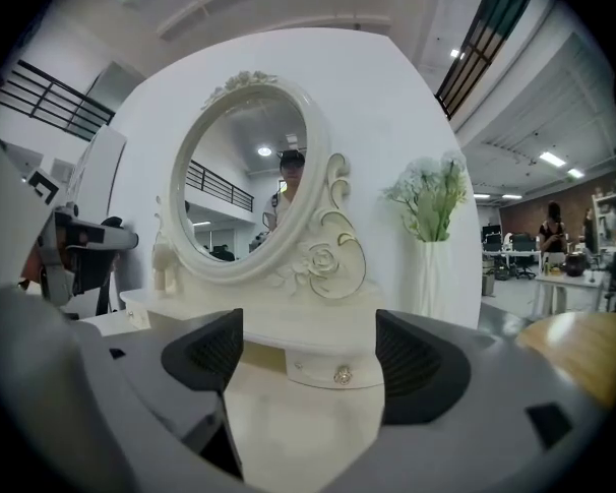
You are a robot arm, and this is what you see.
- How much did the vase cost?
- Can't tell from the photo.
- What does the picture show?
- A wide-angle view between dark gripper fingers shows an ornate white dressing table with an oval mirror reflecting a person, a white vase of flowers beside it, and an open office-like space in the background.
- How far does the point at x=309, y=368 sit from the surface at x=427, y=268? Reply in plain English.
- They're about 0.225 metres apart.
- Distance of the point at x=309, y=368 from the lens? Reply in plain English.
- Roughly 0.192 metres.
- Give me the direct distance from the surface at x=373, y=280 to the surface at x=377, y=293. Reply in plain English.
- Roughly 0.034 metres.
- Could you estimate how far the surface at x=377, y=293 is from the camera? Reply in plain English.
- It's roughly 0.298 metres from the lens.
